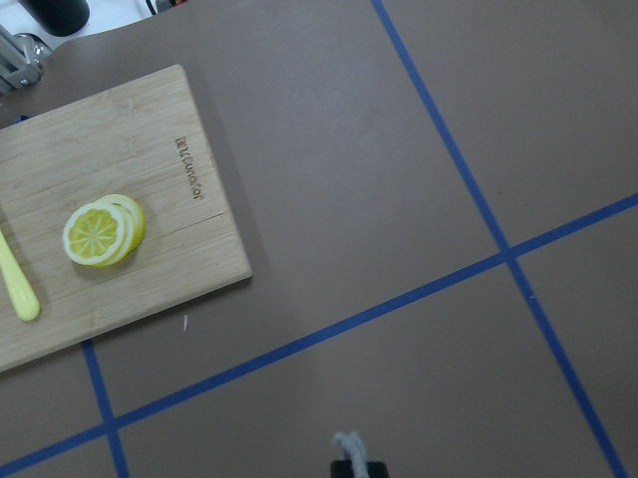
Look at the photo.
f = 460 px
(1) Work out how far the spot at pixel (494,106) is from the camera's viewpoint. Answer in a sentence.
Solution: Relative to the camera, the spot at pixel (494,106) sits at a depth of 464mm.
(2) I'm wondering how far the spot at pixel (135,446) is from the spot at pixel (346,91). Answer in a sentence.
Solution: The actual distance between the spot at pixel (346,91) and the spot at pixel (135,446) is close to 393mm.
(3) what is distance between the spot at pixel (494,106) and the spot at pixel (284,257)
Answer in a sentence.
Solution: The segment joining the spot at pixel (494,106) and the spot at pixel (284,257) has a length of 260mm.
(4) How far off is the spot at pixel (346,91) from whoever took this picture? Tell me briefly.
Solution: The camera depth at the spot at pixel (346,91) is 478mm.
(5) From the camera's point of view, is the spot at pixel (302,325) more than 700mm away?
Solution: No.
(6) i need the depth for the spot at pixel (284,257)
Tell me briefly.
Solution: The depth of the spot at pixel (284,257) is 438mm.
